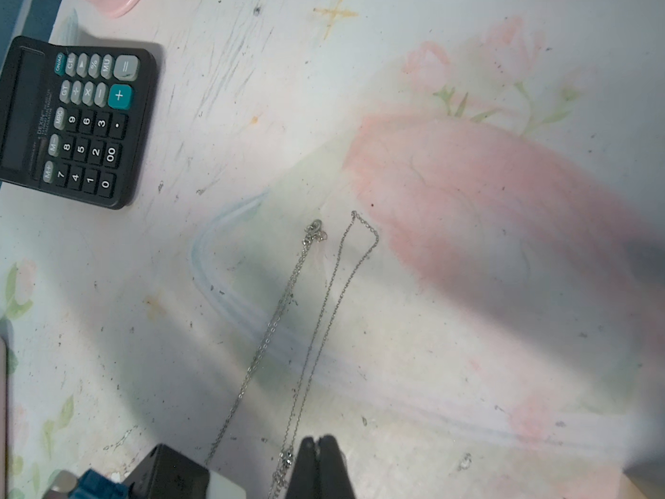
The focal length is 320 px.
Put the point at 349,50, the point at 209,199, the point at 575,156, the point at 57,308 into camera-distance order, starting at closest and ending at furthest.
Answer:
1. the point at 575,156
2. the point at 349,50
3. the point at 209,199
4. the point at 57,308

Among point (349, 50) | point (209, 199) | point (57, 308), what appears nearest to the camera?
point (349, 50)

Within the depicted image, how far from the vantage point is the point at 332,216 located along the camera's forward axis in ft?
0.601

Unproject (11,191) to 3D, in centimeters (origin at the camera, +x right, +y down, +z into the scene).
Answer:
(-34.8, -5.9, 32.5)

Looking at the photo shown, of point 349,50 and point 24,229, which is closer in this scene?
point 349,50

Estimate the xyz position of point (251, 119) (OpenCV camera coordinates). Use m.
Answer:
(-0.055, -0.080, 0.213)

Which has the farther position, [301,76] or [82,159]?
[82,159]

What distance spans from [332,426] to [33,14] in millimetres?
514

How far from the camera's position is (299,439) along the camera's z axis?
0.571 ft

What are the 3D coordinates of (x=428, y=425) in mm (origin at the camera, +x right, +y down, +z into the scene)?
(45, 78, 152)

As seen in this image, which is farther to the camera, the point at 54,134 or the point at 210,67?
the point at 54,134

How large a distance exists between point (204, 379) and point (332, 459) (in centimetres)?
15.3

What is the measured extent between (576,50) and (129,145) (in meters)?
0.277

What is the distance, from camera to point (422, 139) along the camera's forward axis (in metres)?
0.170

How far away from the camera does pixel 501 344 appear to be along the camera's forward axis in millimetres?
146

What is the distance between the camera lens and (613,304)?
0.440ft

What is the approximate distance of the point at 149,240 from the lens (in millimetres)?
237

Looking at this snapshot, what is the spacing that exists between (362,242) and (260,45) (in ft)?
0.479

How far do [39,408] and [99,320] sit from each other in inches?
4.39

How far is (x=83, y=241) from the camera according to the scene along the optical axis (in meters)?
0.268

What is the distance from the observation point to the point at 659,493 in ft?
0.391

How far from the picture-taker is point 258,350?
0.190 m

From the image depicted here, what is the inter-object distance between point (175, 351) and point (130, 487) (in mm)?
98
